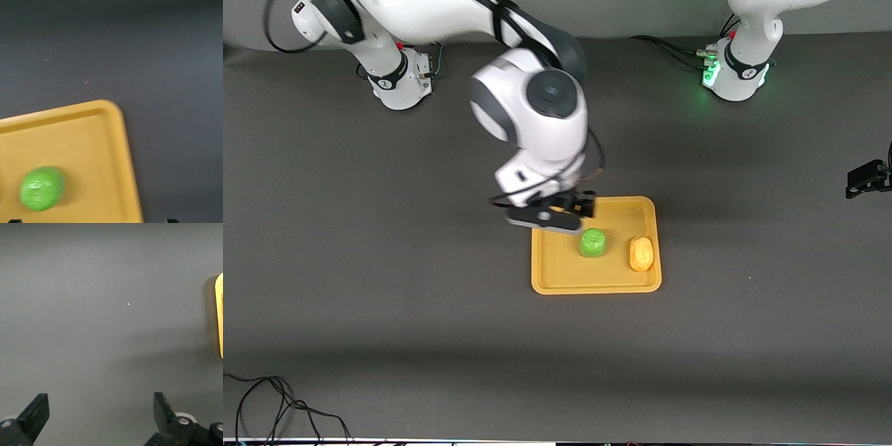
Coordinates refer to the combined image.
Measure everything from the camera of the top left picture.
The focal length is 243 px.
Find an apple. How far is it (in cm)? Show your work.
Location: (42, 188)
Edge pixels: (20, 189), (64, 189)
Size in pixels = 64 - 20 = 44 px
True size ≈ 6.9 cm
Distance from the camera = focal length × true size / size in pixels = 243 × 6.9 / 44 = 38.1 cm
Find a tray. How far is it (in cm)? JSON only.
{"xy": [103, 149], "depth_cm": 44.9}
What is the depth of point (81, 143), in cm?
44.7
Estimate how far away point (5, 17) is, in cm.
42.7
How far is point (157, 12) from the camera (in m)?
0.440
